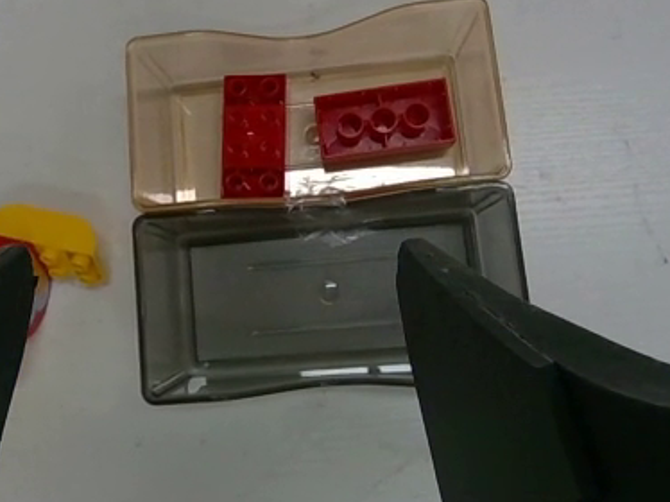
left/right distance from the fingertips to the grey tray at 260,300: 0.017 metres to the right
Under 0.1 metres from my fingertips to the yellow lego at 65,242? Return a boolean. False
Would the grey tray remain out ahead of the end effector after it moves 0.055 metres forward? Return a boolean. True
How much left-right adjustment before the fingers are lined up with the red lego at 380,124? 0.074 metres to the right
